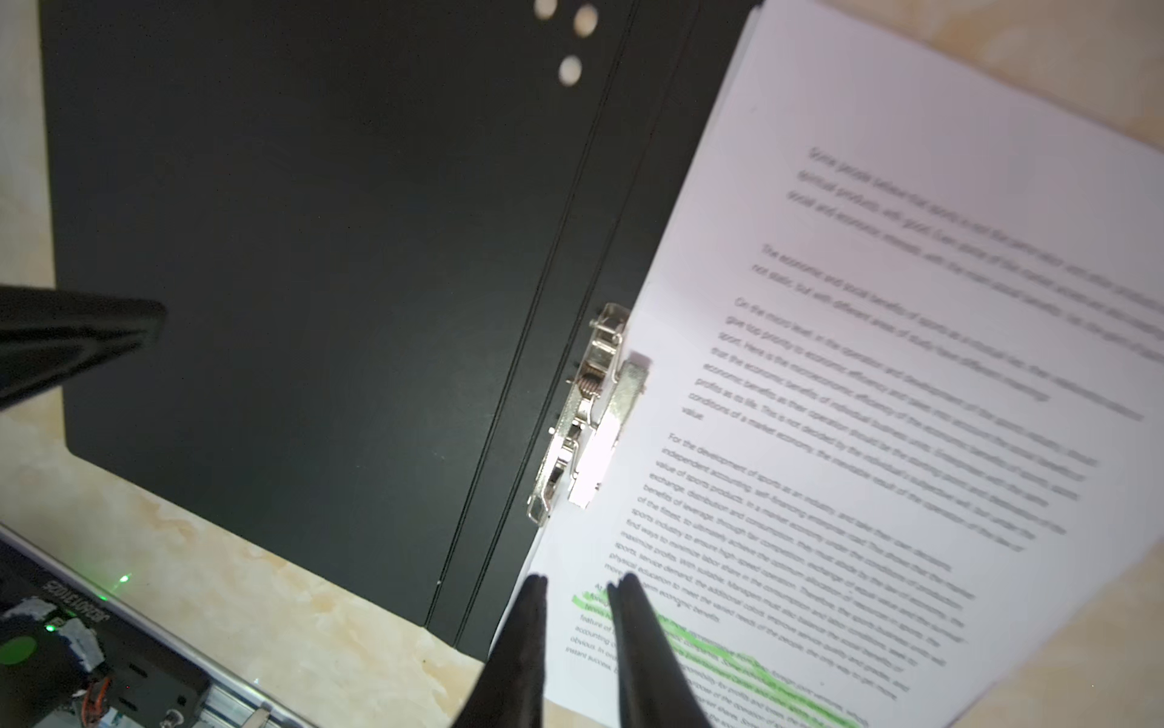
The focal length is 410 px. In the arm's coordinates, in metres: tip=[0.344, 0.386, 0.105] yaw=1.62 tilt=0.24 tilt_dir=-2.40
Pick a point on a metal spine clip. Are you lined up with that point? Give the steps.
Metal spine clip: at (587, 417)
Going straight down, the gripper lands at: (605, 430)
Error right in the picture ≈ -0.008 m
Error up in the picture ≈ 0.005 m
Picture right, in the arm's axes = (cos(yaw), sin(yaw)) = (cos(1.62), sin(1.62)) = (-0.049, 0.999)
Picture up, in the arm's axes = (-sin(yaw), cos(yaw)) = (-0.999, -0.049)
Move = error right × picture right + error up × picture up = -0.008 × (-0.049, 0.999) + 0.005 × (-0.999, -0.049) = (-0.005, -0.008) m
New position = tip + move = (0.344, 0.386) + (-0.005, -0.008) = (0.339, 0.378) m
Length of the move = √((-0.005)² + (-0.008)²) = 0.009 m
Lined up (within 0.02 m)? 0.009 < 0.02, so yes
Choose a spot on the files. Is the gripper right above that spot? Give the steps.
Files: at (882, 377)
Going straight down, the gripper lands at: (605, 430)
Error right in the picture ≈ 0.105 m
Error up in the picture ≈ 0.027 m
Picture right, in the arm's axes = (cos(yaw), sin(yaw)) = (cos(1.62), sin(1.62)) = (-0.049, 0.999)
Picture up, in the arm's axes = (-sin(yaw), cos(yaw)) = (-0.999, -0.049)
Move = error right × picture right + error up × picture up = 0.105 × (-0.049, 0.999) + 0.027 × (-0.999, -0.049) = (-0.032, 0.104) m
New position = tip + move = (0.344, 0.386) + (-0.032, 0.104) = (0.312, 0.490) m
Length of the move = √((-0.032)² + 0.104²) = 0.109 m
Lined up (within 0.02 m)? 0.109 ≥ 0.02, so no
